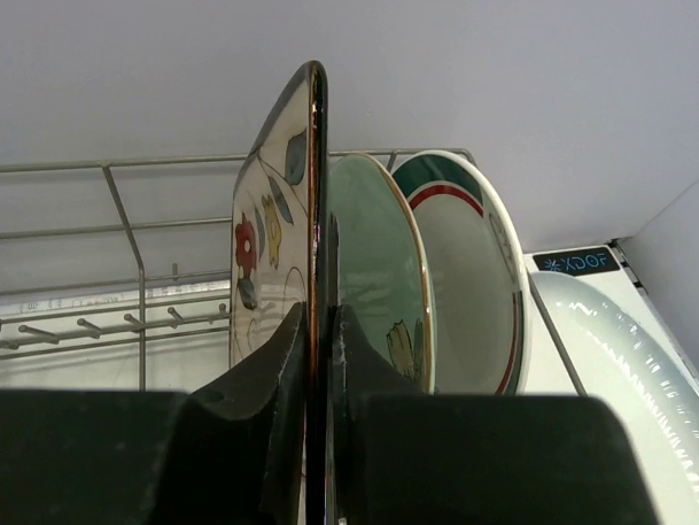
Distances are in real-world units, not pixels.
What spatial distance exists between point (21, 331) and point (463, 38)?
38.3 cm

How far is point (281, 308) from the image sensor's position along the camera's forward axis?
164mm

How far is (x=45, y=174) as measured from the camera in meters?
0.281

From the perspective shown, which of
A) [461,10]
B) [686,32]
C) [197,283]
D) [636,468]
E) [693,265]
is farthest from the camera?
[693,265]

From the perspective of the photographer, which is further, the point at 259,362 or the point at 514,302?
the point at 514,302

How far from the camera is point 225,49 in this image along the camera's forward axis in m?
0.244

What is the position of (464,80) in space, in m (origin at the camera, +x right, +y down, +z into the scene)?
(0.077, -0.123, 0.304)

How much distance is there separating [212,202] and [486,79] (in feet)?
0.706

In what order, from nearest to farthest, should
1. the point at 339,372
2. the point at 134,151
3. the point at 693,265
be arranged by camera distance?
the point at 339,372 → the point at 134,151 → the point at 693,265

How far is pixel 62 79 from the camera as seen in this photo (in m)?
0.234

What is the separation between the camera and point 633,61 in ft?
1.065

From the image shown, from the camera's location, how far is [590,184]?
449 mm

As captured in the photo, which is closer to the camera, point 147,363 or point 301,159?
point 301,159

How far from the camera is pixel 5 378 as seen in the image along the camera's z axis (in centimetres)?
33.5

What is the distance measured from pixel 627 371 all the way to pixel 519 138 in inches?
10.21

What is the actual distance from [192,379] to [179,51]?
0.248 m

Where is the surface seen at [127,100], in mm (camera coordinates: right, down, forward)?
(-127, -93, 254)

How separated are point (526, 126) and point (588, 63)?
5.9 cm

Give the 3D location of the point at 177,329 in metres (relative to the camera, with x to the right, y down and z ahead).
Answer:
(-0.149, 0.058, 0.386)

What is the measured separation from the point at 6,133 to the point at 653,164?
535 mm

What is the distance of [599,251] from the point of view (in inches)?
21.58

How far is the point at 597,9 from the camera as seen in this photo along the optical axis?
282 mm
